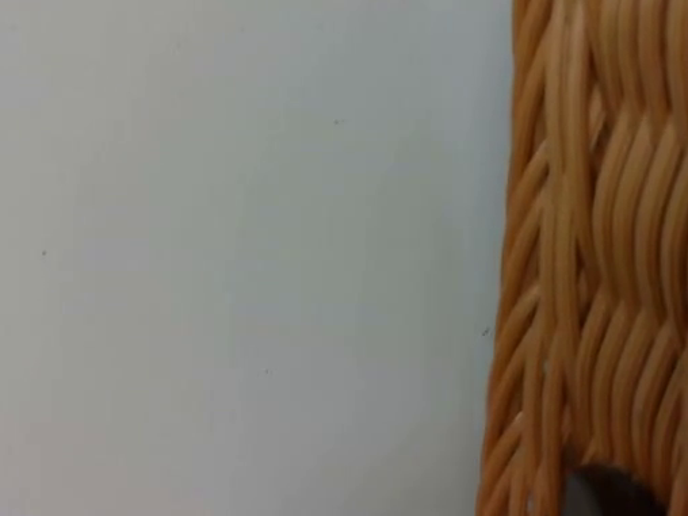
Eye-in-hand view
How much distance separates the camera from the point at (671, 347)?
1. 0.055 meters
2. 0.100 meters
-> 2
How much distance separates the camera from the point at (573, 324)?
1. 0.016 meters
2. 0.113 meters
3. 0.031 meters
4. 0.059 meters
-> 2
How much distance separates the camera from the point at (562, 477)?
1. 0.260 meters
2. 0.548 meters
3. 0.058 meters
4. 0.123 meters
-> 4
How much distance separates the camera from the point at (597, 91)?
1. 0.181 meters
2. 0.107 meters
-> 2
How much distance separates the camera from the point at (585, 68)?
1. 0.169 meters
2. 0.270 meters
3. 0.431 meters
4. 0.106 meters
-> 4
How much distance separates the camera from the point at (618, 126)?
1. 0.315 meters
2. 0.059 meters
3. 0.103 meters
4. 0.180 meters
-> 3
